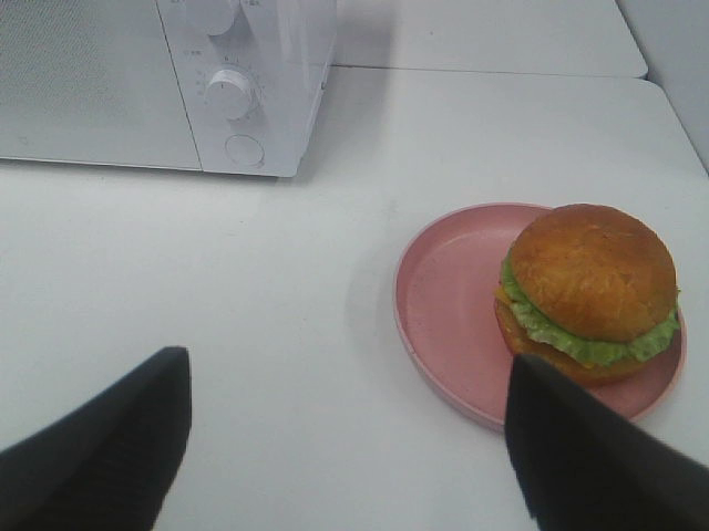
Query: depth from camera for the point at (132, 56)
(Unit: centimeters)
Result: About 44.3 cm.
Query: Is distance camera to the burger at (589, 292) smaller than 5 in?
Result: No.
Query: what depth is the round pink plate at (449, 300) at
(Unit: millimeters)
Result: About 427 mm.
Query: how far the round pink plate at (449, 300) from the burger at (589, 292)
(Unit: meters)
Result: About 0.129 m.
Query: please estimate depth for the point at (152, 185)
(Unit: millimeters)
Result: About 548 mm.
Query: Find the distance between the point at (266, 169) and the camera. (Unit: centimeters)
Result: About 51.9 cm.
